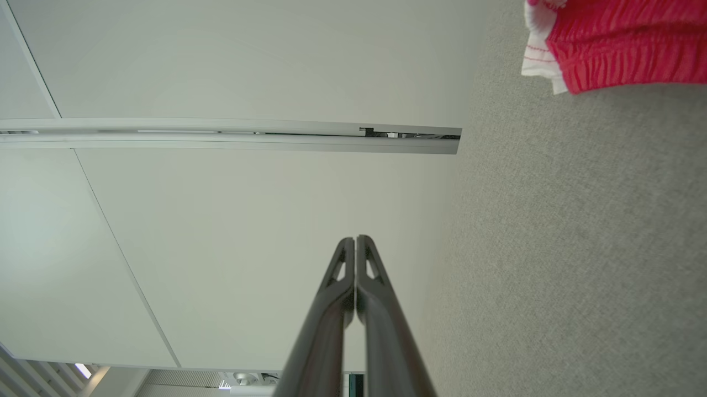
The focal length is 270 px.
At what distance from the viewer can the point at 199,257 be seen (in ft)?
2.628

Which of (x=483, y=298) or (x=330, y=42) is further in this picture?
(x=330, y=42)

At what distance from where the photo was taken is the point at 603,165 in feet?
0.482

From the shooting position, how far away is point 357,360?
996 mm

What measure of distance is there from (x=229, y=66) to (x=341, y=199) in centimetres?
38.5

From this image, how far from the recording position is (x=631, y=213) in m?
0.130

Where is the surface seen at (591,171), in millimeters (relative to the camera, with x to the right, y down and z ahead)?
(139, -15, 155)

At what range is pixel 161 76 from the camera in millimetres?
572

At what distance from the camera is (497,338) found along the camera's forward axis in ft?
0.796

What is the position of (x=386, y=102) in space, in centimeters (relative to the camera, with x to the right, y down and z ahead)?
(7.6, -20.7, 59.9)

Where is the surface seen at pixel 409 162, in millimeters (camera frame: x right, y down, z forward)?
(139, -84, 661)

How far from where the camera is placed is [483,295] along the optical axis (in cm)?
27.3

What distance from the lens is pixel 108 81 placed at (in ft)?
1.889

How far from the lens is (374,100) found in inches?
23.49

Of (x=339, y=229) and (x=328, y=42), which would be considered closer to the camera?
(x=328, y=42)

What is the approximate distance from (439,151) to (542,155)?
459 mm

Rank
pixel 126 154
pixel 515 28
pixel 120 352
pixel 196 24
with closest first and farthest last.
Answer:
pixel 515 28 → pixel 196 24 → pixel 126 154 → pixel 120 352

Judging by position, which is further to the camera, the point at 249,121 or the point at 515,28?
the point at 249,121

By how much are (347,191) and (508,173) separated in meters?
0.480

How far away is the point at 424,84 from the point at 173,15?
1.705 feet

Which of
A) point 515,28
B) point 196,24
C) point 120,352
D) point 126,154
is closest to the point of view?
point 515,28

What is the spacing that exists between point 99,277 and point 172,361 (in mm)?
461

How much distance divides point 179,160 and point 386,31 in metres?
0.555
